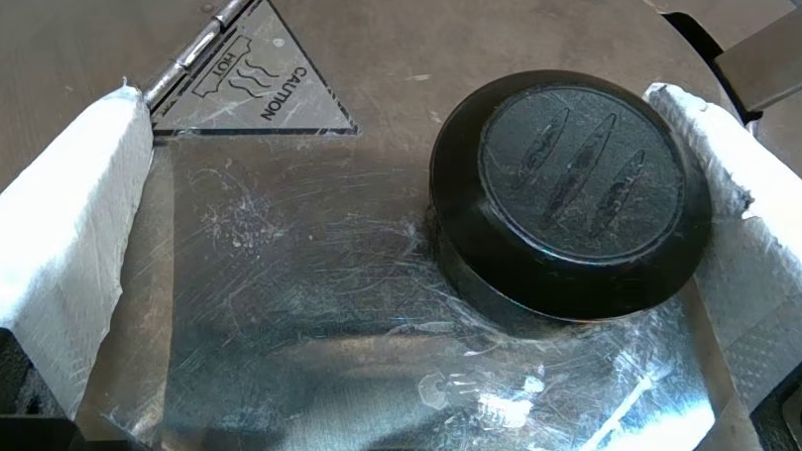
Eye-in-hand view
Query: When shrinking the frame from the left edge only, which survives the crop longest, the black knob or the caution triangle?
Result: the black knob
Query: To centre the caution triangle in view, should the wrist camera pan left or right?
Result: left
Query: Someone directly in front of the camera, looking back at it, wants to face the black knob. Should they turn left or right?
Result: left
